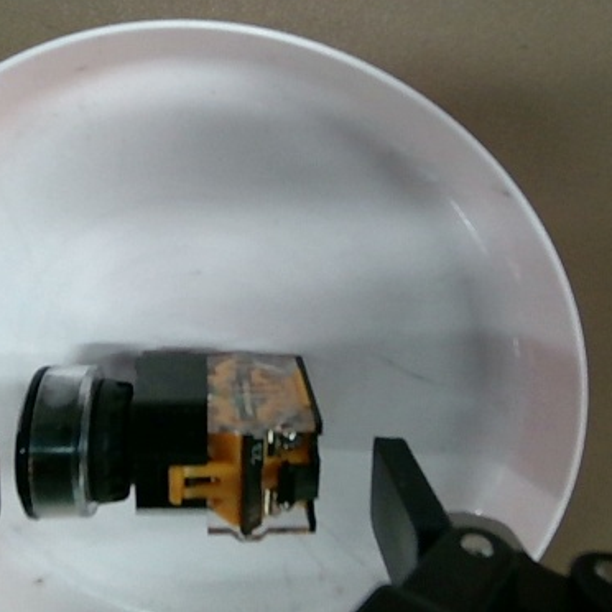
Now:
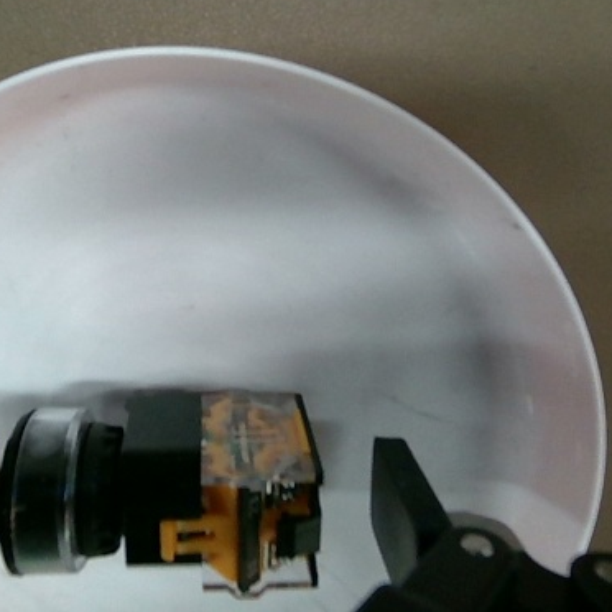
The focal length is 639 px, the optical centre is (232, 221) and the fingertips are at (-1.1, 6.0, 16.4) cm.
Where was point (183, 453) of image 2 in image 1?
[190, 404]
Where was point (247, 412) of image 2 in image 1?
[250, 371]
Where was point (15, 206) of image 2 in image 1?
[32, 175]
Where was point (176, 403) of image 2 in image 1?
[183, 363]
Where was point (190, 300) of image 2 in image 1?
[197, 265]
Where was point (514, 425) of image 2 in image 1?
[502, 399]
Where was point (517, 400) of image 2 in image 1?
[506, 376]
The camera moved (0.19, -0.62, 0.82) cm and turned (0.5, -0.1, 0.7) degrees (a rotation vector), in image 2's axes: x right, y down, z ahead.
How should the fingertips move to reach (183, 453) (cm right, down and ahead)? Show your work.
Match in image 1: (190, 404)
Lens distortion: small
With the camera's turn undone = (190, 404) rotated by (-0.5, 0.1, -0.7) degrees = (193, 411)
Shift in y = 411 − 453 = -42 px
Pixels from centre = 411 − 221 = 190 px
Depth = (focal length × move down − pixels from centre × move ahead) ÷ shift = (639 × (-0.62) − 190 × 0.82) ÷ (-42) = (-396.18 − 155.8) ÷ (-42) = -551.98 ÷ (-42) = 13.1 cm
Right of the camera = (x − centre x) × depth ÷ focal length = (183 − 232) × 13.1 ÷ 639 = -1.0 cm
Down from the camera = (y − centre y) × depth ÷ focal length = (453 − 221) × 13.1 ÷ 639 = 4.8 cm
Offset = (right, down, depth) − fingertips = (-1.0, 4.8, 13.1) − (-1.1, 6.0, 16.4) = (0.1, -1.2, -3.3) cm
Between the fingers? maybe
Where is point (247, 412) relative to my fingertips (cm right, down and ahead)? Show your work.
Match in image 1: (250, 371)
Lens distortion: small
With the camera's turn undone = (250, 371) rotated by (-0.5, 0.1, -0.7) degrees = (253, 377)
Shift in y = 377 − 412 = -35 px
Pixels from centre = 377 − 221 = 156 px
Depth = (focal length × move down − pixels from centre × move ahead) ÷ shift = (639 × (-0.62) − 156 × 0.82) ÷ (-35) = (-396.18 − 127.92) ÷ (-35) = -524.1 ÷ (-35) = 15.0 cm
Right of the camera = (x − centre x) × depth ÷ focal length = (247 − 232) × 15.0 ÷ 639 = 0.4 cm
Down from the camera = (y − centre y) × depth ÷ focal length = (412 − 221) × 15.0 ÷ 639 = 4.5 cm
Offset = (right, down, depth) − fingertips = (0.4, 4.5, 15.0) − (-1.1, 6.0, 16.4) = (1.5, -1.5, -1.4) cm
Between the fingers? maybe
